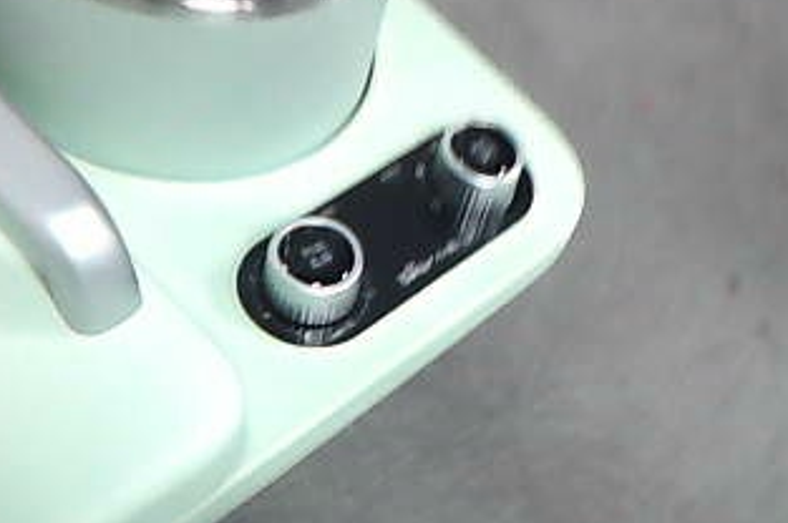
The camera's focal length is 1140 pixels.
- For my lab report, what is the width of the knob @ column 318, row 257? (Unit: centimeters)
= 3.3
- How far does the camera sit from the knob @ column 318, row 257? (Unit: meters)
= 0.394
